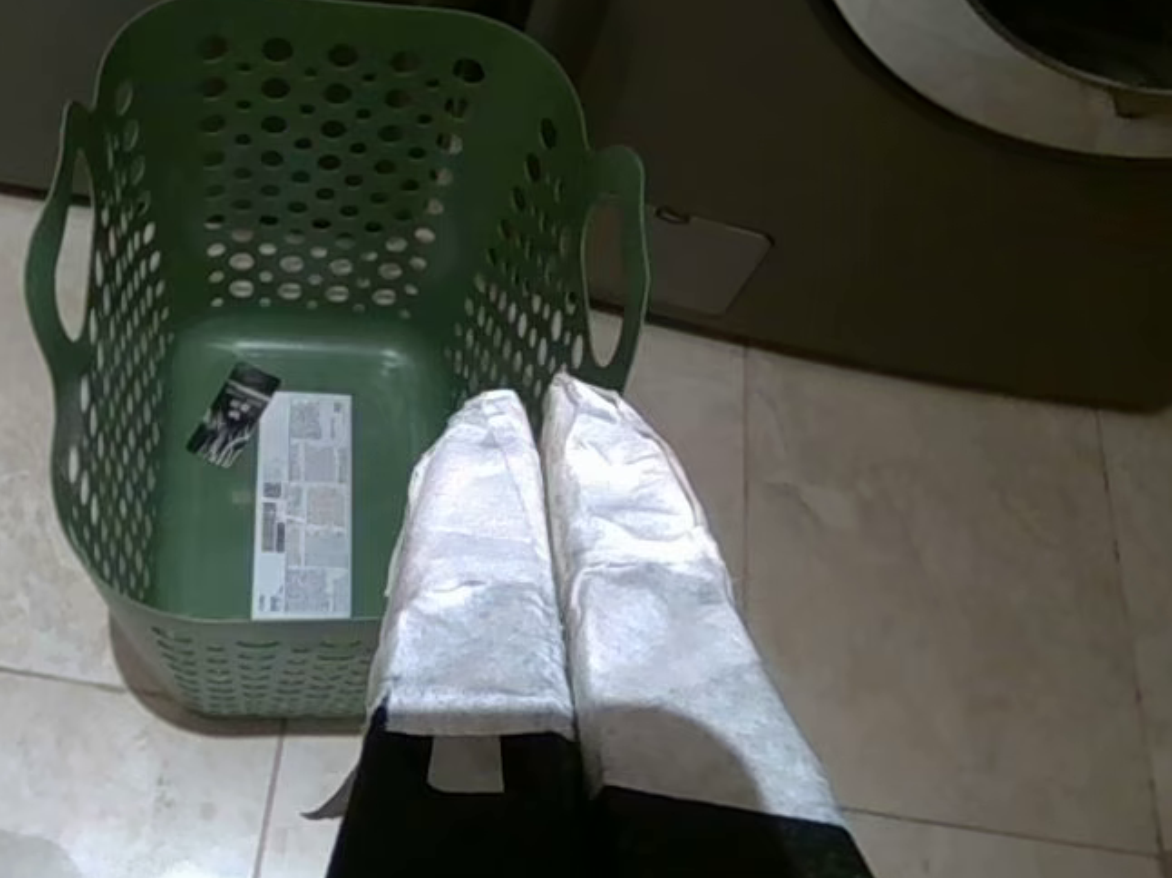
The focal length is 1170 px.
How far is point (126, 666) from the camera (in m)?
0.81
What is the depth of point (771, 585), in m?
0.92
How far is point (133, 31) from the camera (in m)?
0.66
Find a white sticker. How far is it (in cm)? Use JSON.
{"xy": [305, 503], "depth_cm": 89.0}
